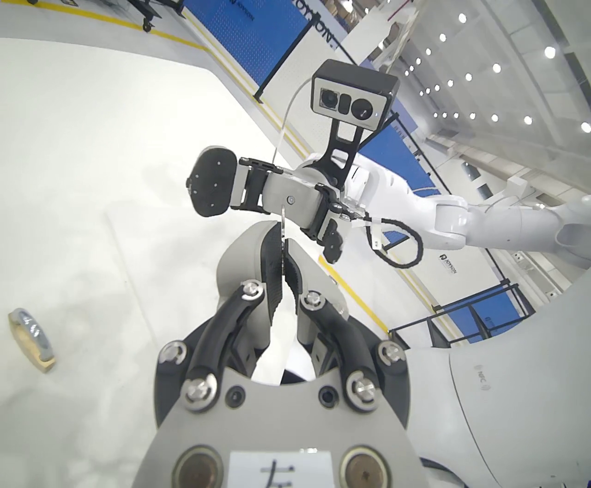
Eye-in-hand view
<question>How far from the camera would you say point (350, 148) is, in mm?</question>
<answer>Around 236 millimeters.</answer>
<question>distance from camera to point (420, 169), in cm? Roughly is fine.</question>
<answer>Roughly 285 centimeters.</answer>
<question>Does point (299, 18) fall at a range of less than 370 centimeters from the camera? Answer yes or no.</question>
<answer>yes</answer>
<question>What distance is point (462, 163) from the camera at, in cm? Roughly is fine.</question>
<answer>Close to 550 centimeters.</answer>
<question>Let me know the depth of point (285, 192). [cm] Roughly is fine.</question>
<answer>Its depth is about 21 centimeters.</answer>
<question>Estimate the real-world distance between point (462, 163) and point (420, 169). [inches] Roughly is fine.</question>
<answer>About 157 inches, straight-line.</answer>
